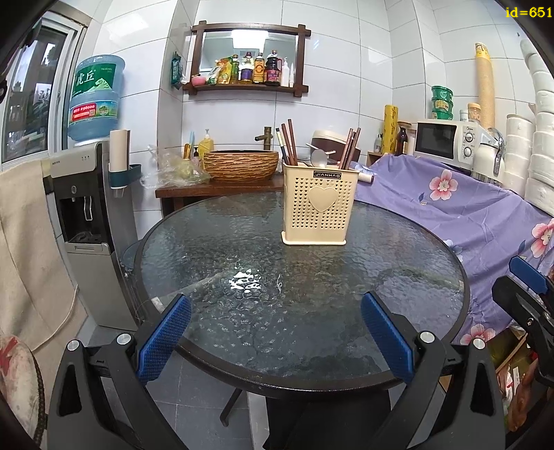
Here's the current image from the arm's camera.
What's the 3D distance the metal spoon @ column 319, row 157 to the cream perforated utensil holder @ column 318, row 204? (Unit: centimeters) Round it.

The cream perforated utensil holder @ column 318, row 204 lies at a distance from the metal spoon @ column 319, row 157 of about 9 cm.

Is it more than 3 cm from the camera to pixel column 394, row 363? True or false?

True

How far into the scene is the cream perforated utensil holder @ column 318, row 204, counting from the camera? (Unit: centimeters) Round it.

Measured from the camera, the cream perforated utensil holder @ column 318, row 204 is 39 cm away.

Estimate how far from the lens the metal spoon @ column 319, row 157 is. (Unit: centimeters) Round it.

Relative to the camera, the metal spoon @ column 319, row 157 sits at a depth of 38 cm.

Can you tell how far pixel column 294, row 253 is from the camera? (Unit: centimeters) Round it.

Looking through the camera, pixel column 294, row 253 is about 39 cm away.

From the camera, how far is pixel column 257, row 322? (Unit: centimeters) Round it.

Relative to the camera, pixel column 257, row 322 sits at a depth of 24 cm.

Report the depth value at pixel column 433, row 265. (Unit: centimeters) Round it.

In camera coordinates, pixel column 433, row 265 has a depth of 37 cm.

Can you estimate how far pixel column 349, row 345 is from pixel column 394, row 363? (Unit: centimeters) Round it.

The distance from pixel column 394, row 363 to pixel column 349, row 345 is 16 cm.

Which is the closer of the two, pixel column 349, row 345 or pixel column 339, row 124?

Pixel column 349, row 345 and pixel column 339, row 124 differ in depth, and the closer of them is pixel column 349, row 345.

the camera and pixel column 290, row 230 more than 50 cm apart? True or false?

False

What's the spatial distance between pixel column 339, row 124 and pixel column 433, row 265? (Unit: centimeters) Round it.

The distance of pixel column 339, row 124 from pixel column 433, row 265 is about 122 cm.

